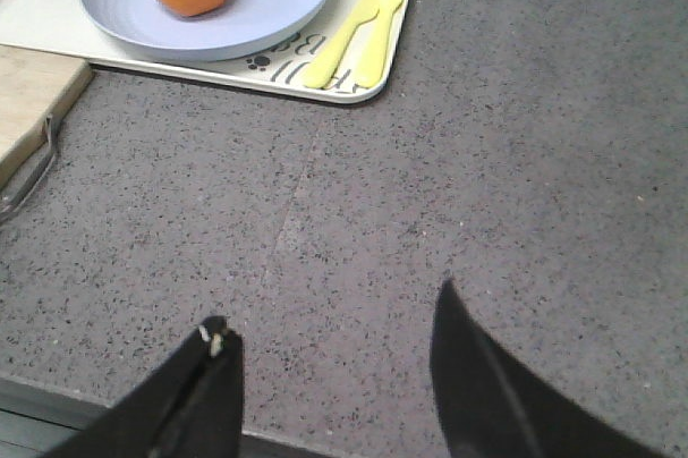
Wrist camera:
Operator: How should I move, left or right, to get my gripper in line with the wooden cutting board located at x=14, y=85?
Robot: Left
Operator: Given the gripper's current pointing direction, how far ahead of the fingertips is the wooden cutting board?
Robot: 334 mm
